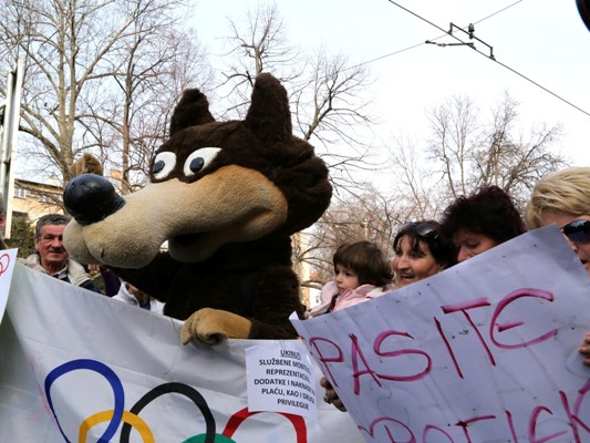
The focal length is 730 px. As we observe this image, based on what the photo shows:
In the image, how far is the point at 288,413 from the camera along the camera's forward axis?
2685 millimetres

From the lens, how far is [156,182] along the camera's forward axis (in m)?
3.20

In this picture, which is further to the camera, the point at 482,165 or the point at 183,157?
the point at 482,165

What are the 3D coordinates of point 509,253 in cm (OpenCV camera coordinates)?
(47, 7, 158)

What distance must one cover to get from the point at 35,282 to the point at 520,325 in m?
2.24

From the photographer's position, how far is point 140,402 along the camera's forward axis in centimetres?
288

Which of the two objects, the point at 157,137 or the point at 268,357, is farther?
the point at 157,137

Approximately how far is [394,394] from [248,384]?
39.4 inches

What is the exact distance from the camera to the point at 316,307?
4.08 metres

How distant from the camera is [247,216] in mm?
3123

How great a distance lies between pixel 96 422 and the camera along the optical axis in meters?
2.87

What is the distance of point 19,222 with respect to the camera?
60.4 ft

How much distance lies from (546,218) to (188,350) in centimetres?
154

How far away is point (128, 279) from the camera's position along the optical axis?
335 cm

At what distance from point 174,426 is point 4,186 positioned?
2328 mm

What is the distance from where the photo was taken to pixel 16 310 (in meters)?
3.13

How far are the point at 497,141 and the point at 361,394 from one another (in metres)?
23.8

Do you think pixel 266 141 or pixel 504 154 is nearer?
pixel 266 141

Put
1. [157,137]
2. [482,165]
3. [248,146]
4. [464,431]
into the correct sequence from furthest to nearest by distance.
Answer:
[482,165]
[157,137]
[248,146]
[464,431]

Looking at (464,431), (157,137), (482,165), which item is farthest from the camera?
(482,165)

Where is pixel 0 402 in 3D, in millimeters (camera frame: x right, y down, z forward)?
(-1278, 786, 3136)

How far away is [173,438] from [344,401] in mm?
1073

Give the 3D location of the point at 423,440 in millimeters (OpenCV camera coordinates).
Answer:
(325, 553, 1840)
